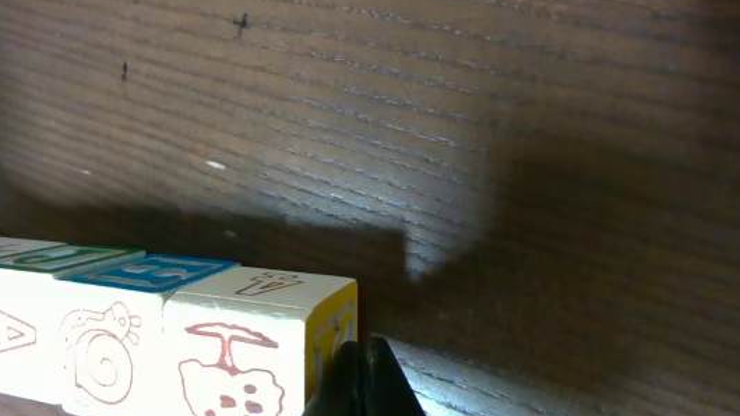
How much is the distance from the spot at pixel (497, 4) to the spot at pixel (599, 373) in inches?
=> 3.1 inches
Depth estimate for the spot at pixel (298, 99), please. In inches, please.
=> 4.2 inches
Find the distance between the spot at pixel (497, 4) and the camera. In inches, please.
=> 3.7 inches
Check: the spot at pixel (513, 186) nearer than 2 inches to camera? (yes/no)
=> no
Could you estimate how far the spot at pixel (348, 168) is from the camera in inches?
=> 4.1 inches
